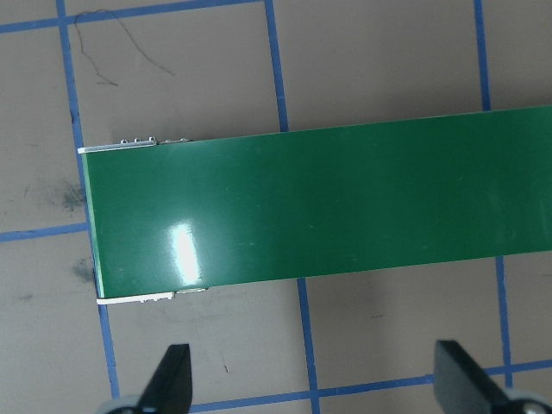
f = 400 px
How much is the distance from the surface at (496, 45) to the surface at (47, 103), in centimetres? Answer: 53.4 cm.
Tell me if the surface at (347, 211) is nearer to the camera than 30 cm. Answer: No.
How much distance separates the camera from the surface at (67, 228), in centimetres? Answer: 47.4 cm.
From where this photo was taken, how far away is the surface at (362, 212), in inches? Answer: 16.2 in.
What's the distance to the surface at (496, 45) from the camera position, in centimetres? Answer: 47.1 cm.
